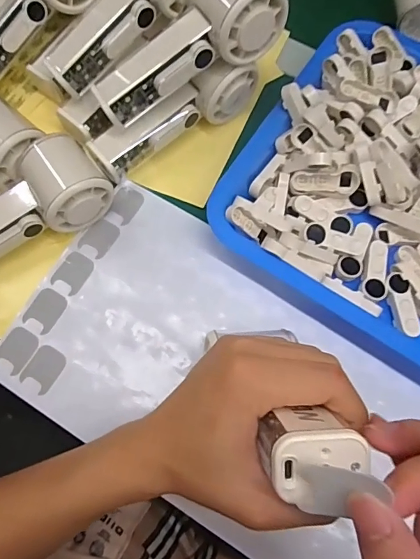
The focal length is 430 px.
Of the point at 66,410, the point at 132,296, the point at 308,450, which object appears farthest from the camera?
the point at 132,296

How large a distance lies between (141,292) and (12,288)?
4.15 inches

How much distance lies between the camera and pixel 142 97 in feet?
1.101

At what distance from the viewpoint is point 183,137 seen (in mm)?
391

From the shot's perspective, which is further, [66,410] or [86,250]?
[86,250]

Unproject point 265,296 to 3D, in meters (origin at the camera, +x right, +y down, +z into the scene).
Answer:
(0.043, 0.013, 0.351)

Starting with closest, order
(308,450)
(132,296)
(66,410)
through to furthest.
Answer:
(308,450)
(66,410)
(132,296)

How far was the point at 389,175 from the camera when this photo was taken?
357 millimetres

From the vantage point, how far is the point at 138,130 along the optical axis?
0.360 meters

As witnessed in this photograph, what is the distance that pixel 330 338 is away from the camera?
34.3 cm

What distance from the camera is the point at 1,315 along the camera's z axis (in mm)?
329

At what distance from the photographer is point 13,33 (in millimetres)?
362

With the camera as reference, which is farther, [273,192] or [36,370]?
[273,192]

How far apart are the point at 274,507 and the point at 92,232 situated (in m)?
0.248

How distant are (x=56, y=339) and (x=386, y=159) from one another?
0.978 ft

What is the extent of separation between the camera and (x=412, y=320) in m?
0.338

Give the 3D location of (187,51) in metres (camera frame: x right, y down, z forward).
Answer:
(-0.018, -0.171, 0.323)

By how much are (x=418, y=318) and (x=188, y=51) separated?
0.264 metres

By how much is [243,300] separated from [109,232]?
0.405 feet

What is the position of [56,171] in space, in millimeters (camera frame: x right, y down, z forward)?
(-114, -80, 311)

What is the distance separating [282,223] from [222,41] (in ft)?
0.462

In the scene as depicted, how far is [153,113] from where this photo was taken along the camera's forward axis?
35.8 cm

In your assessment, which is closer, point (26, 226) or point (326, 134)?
point (26, 226)
